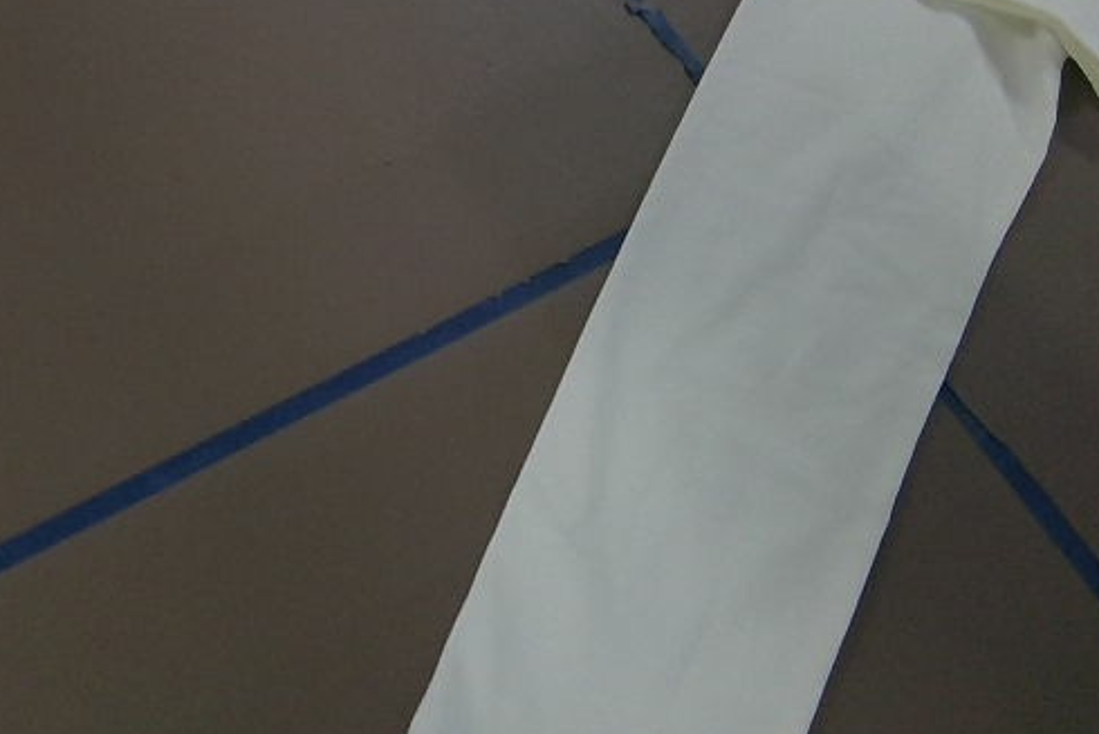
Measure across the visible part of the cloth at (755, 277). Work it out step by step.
Actual size ~ 13.3 cm
Opposite edges: (633, 224), (948, 362)
Size in pixels = sqrt((948 - 633)**2 + (362 - 224)**2) = 344 px
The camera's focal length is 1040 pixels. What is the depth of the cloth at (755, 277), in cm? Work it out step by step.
Depth = focal length * actual size / size in pixels = 1040 * 13.3 / 344 = 40.2 cm
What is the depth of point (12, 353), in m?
0.406
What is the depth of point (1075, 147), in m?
0.452
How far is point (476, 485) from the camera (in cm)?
38.8
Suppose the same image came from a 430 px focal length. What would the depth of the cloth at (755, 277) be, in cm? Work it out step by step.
Depth = focal length * actual size / size in pixels = 430 * 13.3 / 344 = 16.6 cm
